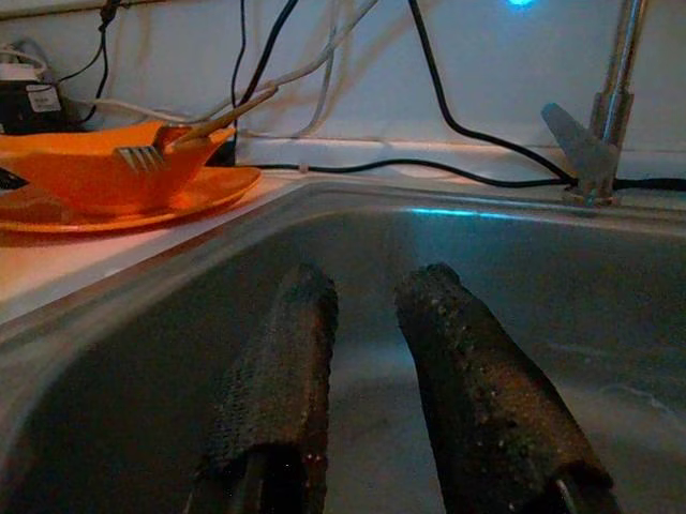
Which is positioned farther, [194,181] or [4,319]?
[194,181]

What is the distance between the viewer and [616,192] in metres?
0.375

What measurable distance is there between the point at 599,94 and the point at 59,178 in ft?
1.363

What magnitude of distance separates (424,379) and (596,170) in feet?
1.021

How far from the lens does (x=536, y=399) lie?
0.061 meters

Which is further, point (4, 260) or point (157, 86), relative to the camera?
point (157, 86)

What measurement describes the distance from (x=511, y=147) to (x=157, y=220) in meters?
0.308

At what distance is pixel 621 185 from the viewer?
38.1cm

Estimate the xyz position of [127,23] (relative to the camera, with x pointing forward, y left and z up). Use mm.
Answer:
(541, 270, 290)

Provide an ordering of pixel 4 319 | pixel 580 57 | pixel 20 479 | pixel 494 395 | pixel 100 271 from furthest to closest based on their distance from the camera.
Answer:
pixel 580 57 → pixel 100 271 → pixel 4 319 → pixel 20 479 → pixel 494 395

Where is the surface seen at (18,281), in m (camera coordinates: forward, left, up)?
(0.244, 0.183, -0.017)

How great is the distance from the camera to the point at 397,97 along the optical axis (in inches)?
17.38

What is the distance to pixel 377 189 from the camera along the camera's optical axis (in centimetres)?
41.2

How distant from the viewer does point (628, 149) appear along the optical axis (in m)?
0.388

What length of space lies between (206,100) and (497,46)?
0.337 m

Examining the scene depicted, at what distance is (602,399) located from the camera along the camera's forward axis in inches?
14.17

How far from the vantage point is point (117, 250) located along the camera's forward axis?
0.292 m
